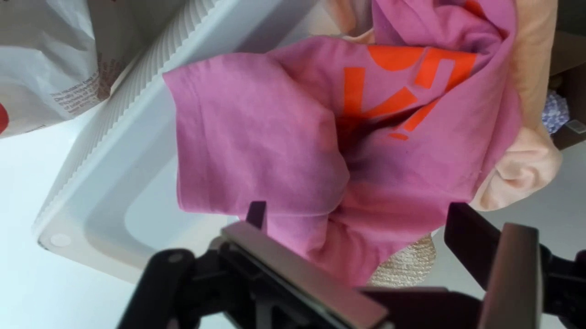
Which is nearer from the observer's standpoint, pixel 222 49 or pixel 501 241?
pixel 501 241

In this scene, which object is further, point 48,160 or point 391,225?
point 48,160

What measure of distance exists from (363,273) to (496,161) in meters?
0.11

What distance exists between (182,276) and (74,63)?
0.704 feet

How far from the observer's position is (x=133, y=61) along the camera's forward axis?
1.062 ft

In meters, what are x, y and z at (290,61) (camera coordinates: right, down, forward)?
(-0.002, -0.059, 0.187)

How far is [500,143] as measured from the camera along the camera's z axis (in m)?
0.20

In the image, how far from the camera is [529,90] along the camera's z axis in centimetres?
20.3

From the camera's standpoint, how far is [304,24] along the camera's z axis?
0.21m

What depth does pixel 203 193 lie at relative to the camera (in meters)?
0.19

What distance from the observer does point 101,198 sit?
244mm

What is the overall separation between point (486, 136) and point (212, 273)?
16.6 cm

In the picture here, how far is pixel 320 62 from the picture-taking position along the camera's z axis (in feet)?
0.61

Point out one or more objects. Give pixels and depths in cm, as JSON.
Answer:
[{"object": "crumpled pink garment", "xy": [265, 137], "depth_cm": 18.1}, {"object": "white ridged bin", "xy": [110, 192], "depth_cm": 24.3}, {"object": "plastic bag", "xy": [50, 63], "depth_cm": 22.7}]

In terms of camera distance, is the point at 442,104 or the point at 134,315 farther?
the point at 442,104

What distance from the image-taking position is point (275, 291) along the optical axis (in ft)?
0.29

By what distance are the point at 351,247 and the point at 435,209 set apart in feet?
0.20

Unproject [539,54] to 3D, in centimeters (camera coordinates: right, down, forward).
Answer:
(14.3, -6.6, 19.6)
